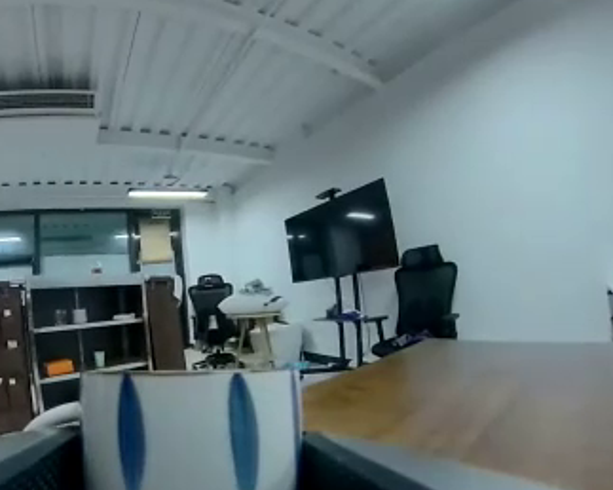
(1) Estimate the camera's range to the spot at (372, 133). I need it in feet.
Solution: 9.8
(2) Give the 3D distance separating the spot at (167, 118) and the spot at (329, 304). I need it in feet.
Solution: 9.1
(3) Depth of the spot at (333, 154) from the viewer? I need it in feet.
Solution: 11.0
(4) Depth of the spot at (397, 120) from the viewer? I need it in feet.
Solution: 9.2
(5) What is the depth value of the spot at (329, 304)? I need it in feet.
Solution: 10.6
